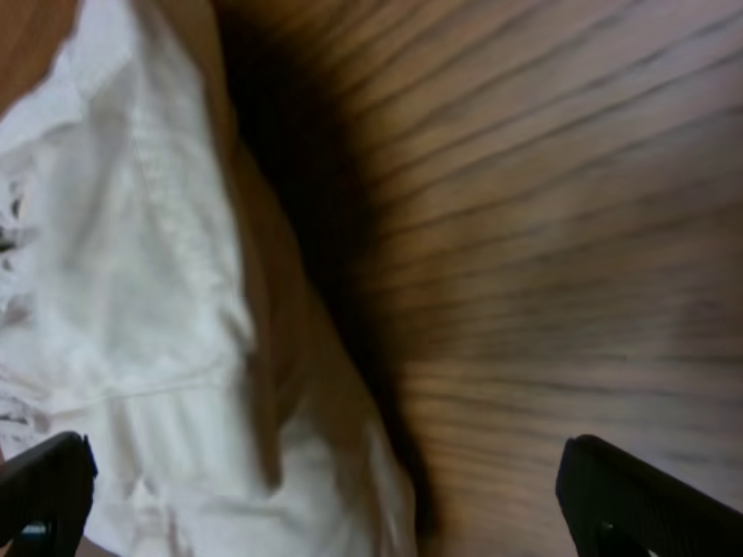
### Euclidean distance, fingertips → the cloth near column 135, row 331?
0.080 m.

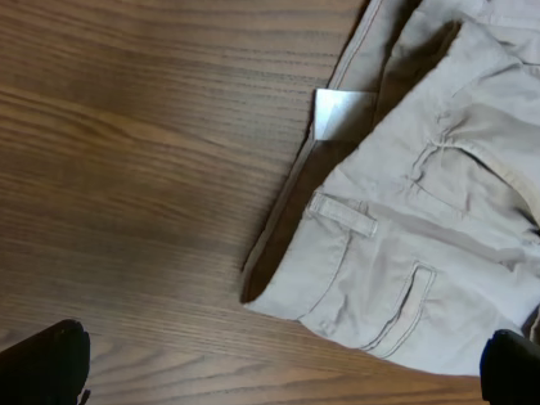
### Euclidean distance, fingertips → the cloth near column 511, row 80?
0.256 m.

